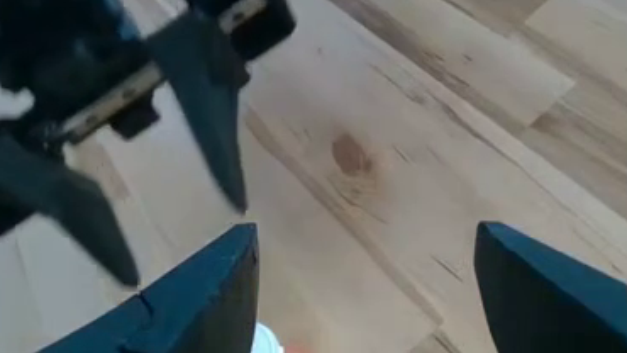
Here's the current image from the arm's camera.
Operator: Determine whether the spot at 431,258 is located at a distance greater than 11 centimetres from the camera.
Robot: yes
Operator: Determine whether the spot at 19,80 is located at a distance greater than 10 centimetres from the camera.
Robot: yes
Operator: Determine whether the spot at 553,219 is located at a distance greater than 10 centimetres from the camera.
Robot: yes
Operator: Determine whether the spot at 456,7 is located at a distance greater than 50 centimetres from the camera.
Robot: no
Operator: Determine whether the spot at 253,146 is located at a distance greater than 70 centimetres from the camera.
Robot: no
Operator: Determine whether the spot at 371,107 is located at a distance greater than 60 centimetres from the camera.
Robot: no
